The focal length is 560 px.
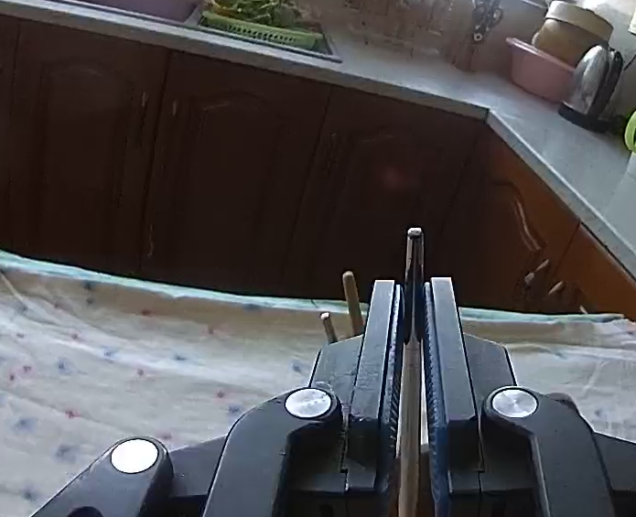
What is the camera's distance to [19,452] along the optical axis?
0.322 metres

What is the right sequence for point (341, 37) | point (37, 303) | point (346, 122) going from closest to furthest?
point (37, 303)
point (346, 122)
point (341, 37)

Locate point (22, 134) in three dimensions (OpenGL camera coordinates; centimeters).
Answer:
(-68.1, 24.6, -113.9)

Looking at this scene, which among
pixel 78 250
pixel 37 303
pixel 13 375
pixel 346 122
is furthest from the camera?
pixel 78 250

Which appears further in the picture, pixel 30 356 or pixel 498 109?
pixel 498 109

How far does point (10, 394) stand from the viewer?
0.356 m

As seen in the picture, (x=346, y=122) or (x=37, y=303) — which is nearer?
(x=37, y=303)

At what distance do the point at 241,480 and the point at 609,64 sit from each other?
142.7cm

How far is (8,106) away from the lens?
1.099 metres

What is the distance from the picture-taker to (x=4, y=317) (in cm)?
41.0

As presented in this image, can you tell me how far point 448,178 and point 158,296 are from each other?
3.128ft

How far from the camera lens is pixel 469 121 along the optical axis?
1211 mm

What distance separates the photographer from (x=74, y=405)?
37.0cm

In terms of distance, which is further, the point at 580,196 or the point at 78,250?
the point at 78,250

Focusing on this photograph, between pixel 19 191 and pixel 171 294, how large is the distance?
0.954 metres

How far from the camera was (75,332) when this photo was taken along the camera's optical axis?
16.83 inches

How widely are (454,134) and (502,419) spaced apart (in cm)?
122.1

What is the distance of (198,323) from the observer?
47.5 cm

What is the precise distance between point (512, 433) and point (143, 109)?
1187 mm

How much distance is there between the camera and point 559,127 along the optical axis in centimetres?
124.0

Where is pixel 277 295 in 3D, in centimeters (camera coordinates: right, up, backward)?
(-10.4, -9.4, -144.5)

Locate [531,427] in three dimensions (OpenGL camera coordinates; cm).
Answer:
(2.9, -2.5, -7.4)

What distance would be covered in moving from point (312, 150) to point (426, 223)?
0.341m
